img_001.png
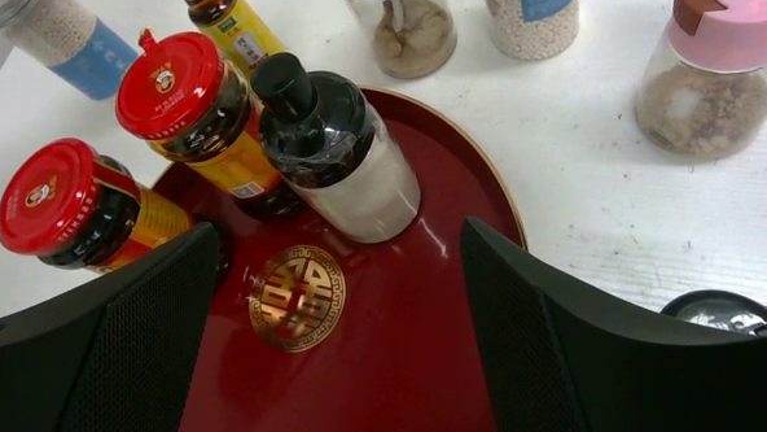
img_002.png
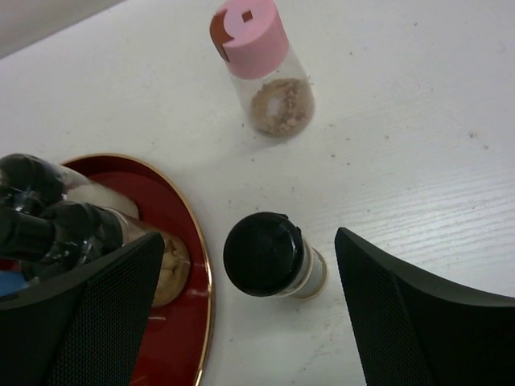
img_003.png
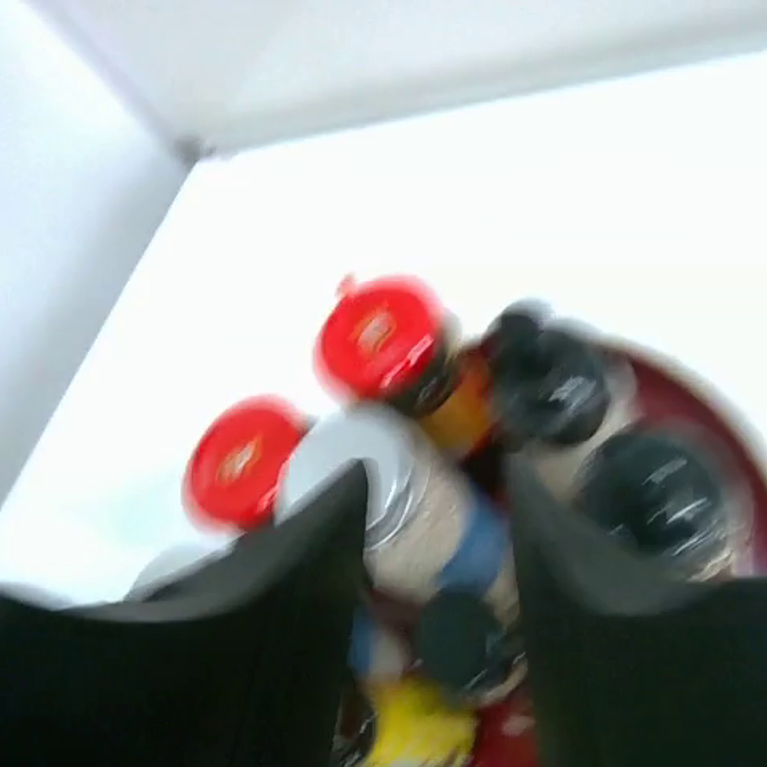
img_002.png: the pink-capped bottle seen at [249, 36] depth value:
19.8 cm
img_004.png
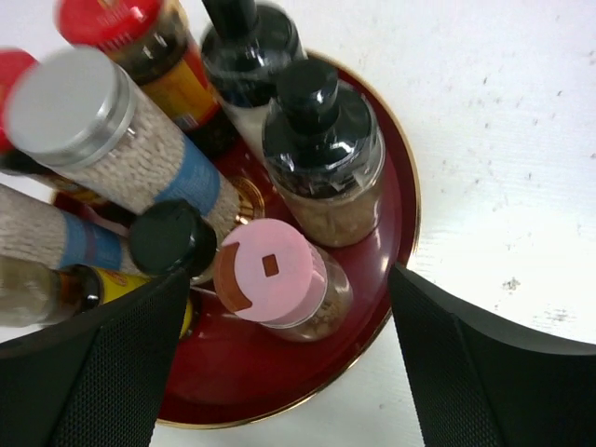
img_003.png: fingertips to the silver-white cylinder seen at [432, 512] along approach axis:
4.6 cm
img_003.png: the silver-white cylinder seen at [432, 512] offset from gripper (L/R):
0.5 cm to the left
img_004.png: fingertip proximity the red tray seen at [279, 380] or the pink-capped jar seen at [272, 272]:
The pink-capped jar
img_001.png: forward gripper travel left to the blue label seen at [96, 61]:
25.6 cm
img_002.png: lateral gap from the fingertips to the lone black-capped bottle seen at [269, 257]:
1.0 cm to the right
